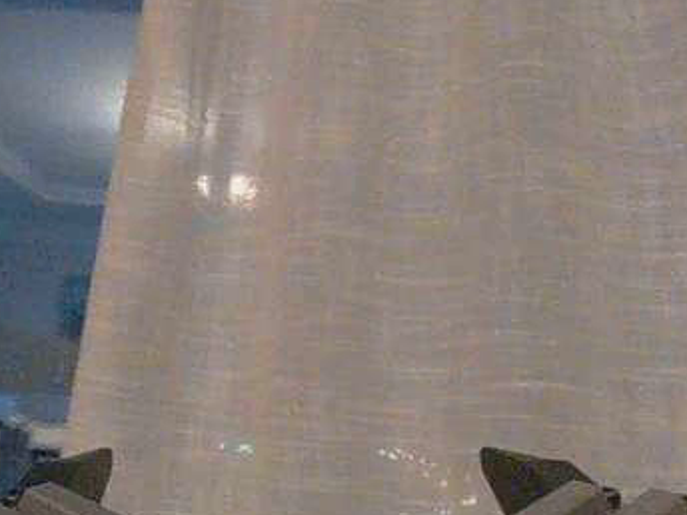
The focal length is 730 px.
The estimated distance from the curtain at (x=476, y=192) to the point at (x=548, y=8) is 107 millimeters.
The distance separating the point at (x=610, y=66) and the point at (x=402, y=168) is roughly 122 millimeters.
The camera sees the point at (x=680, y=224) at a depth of 352 millimeters.
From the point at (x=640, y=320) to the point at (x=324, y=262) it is 140 millimeters.
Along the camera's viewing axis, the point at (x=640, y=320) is 337 millimeters out.
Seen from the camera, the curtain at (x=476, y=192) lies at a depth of 343 millimeters.
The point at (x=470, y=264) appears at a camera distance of 335 millimeters.
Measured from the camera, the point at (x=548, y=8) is 376 millimeters away.
